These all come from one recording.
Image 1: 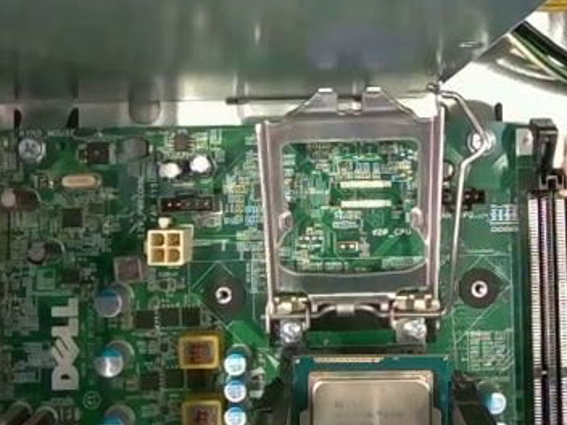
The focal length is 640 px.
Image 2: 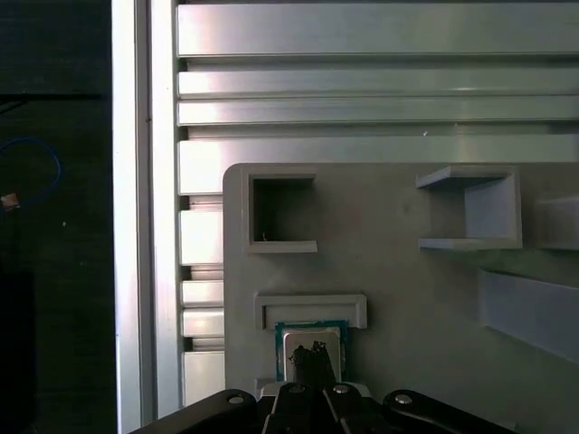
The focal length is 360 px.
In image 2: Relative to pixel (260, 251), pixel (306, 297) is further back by 3.0 cm.
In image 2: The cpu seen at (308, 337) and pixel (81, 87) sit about 117.8 cm from each other.
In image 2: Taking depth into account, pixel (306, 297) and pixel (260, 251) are 4.6 cm apart.
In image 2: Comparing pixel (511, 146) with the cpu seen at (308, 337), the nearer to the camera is the cpu seen at (308, 337).
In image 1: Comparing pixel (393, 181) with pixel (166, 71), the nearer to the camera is pixel (166, 71).
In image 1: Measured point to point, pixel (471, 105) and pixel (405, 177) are 3.4 cm apart.
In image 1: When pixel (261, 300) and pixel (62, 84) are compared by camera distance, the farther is pixel (261, 300).
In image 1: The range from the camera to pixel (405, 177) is 18.8 cm.
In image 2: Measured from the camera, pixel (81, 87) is 106.1 cm away.
